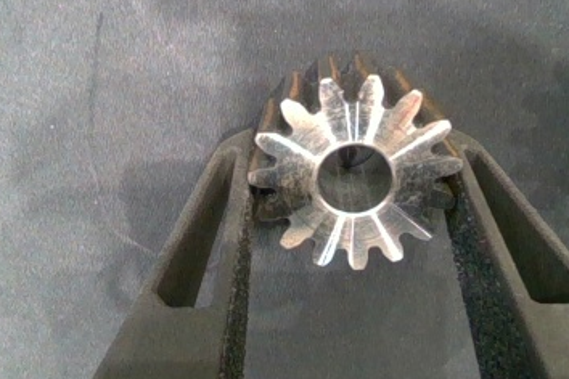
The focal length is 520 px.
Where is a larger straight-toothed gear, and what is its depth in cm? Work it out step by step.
Position in the image: (347, 122)
Edges: (266, 131), (425, 203)
Size in pixels = sqrt((425 - 266)^2 + (203 - 131)^2) = 175 px
Real size ≈ 3.5 cm
Distance from the camera = focal length * real size / size in pixels = 520 * 3.5 / 175 = 10.4 cm
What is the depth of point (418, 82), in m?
0.119
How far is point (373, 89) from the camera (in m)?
0.102
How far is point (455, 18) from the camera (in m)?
0.114
